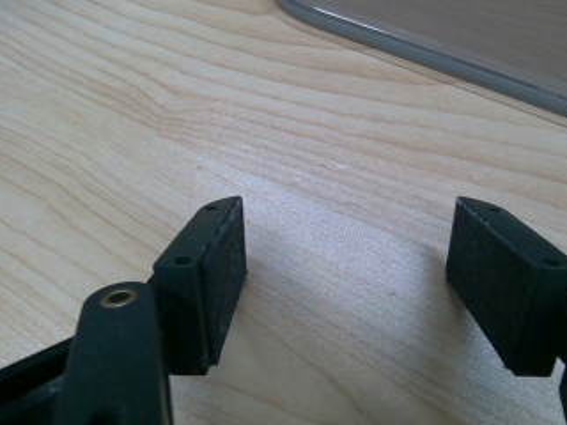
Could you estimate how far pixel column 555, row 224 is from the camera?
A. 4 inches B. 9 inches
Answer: A
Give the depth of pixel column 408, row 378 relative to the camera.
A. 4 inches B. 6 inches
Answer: A
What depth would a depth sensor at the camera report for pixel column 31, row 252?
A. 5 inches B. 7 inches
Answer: A
